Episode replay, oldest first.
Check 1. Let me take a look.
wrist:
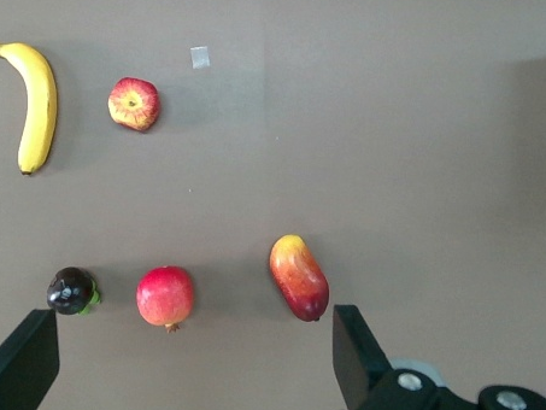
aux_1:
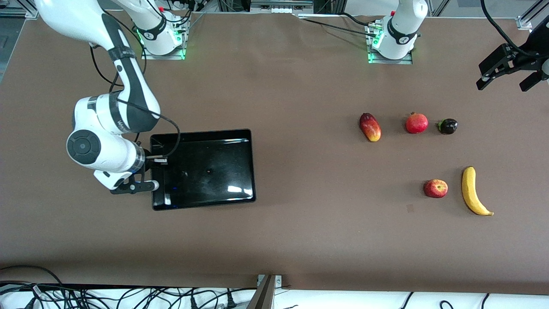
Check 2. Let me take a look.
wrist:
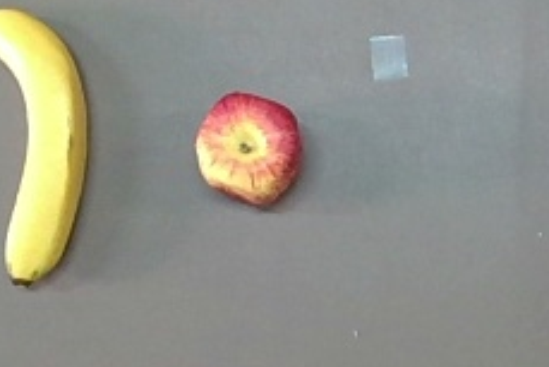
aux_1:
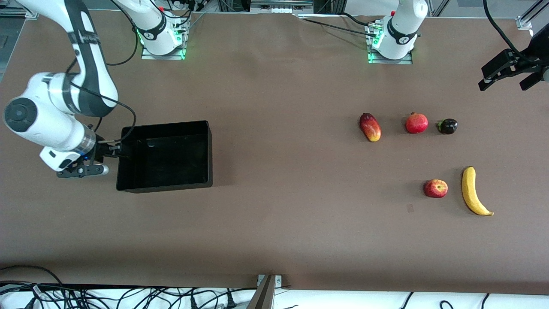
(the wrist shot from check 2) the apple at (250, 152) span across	7 cm
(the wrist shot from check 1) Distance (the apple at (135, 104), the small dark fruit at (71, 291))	26 cm
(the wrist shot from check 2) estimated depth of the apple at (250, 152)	59 cm
